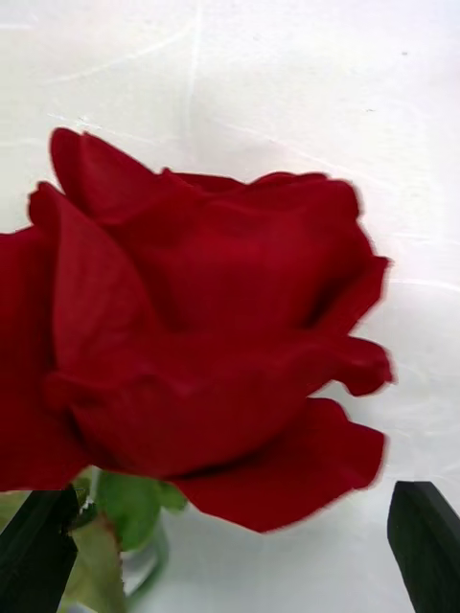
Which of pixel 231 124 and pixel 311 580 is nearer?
pixel 231 124

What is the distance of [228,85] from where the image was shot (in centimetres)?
10.1

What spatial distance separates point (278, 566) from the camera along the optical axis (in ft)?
0.42

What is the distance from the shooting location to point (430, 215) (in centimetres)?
10.6

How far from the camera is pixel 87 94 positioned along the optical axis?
0.10m

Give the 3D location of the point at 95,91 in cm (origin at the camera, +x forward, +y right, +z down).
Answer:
(10.3, -3.6, -6.0)

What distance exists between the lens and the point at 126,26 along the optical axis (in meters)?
0.10

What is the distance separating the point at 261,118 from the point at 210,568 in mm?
146

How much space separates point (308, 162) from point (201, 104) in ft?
0.11

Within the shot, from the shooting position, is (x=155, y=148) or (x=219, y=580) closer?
(x=155, y=148)

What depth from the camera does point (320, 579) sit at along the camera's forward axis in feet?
0.42

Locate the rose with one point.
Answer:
(192, 336)

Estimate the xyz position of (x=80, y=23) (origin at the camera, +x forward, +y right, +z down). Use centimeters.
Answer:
(10.0, -3.9, -7.6)

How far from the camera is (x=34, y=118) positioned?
0.343 feet

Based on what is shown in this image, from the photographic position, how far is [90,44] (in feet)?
0.33

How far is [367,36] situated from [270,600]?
0.18 m
